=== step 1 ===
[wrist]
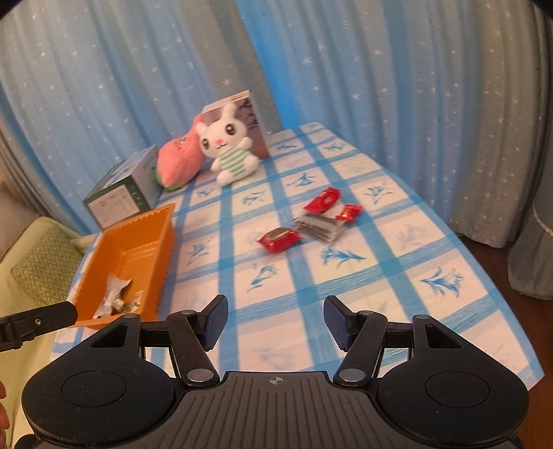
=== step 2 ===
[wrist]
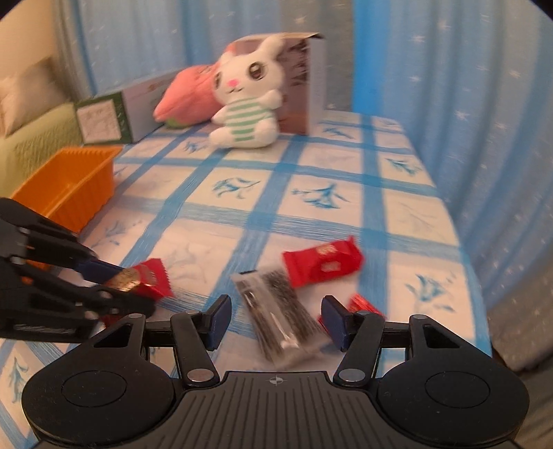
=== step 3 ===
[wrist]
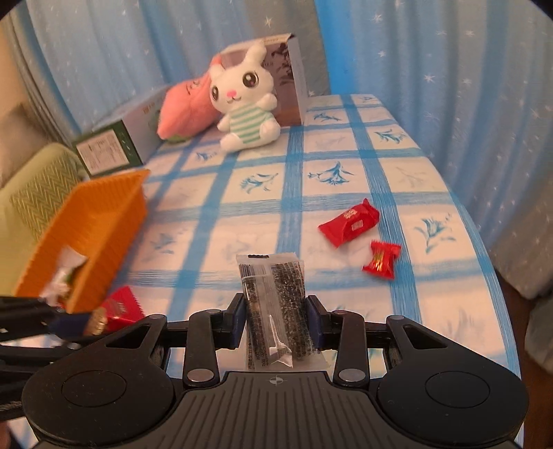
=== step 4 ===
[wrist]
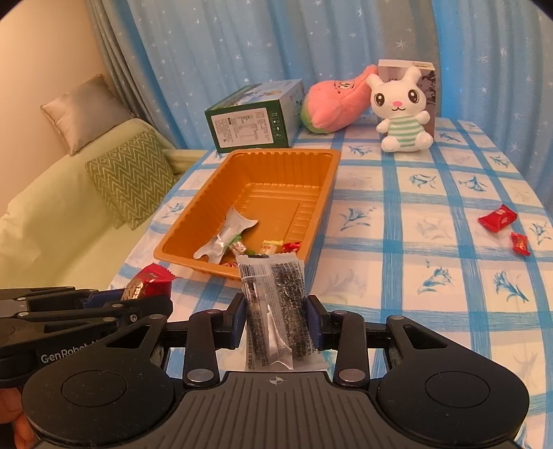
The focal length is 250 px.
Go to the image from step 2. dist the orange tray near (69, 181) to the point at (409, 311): 553 millimeters.
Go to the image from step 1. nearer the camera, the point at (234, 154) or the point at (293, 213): The point at (293, 213).
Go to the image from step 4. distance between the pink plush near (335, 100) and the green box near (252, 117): 202 millimeters.
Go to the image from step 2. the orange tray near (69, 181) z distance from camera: 364 millimeters.
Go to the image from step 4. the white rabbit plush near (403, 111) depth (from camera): 432 millimeters.
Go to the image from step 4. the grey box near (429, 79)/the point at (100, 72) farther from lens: The point at (100, 72).
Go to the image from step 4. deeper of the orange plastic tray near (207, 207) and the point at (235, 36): The point at (235, 36).
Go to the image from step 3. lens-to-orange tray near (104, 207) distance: 410 millimeters.
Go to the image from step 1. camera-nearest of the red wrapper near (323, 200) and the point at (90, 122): The red wrapper near (323, 200).
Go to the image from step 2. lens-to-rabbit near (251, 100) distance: 343 millimeters.
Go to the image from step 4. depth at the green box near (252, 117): 563 millimeters.
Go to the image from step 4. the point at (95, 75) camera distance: 1062 millimeters.
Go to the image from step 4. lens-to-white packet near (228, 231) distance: 393 millimeters.
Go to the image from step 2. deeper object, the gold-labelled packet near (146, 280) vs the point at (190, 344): The gold-labelled packet near (146, 280).
